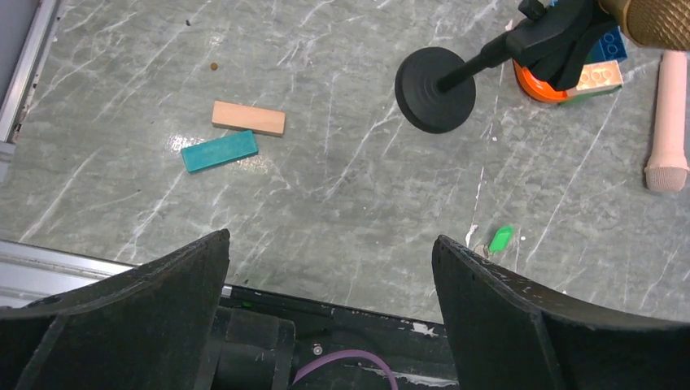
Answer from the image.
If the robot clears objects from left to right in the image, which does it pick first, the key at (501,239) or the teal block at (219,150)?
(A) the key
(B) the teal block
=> B
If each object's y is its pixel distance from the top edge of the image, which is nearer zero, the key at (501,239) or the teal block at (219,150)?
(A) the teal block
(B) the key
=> A
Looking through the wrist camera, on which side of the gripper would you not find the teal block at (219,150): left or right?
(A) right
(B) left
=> A
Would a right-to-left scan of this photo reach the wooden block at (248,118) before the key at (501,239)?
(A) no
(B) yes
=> A
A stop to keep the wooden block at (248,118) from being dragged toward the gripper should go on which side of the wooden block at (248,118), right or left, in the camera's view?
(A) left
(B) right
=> B
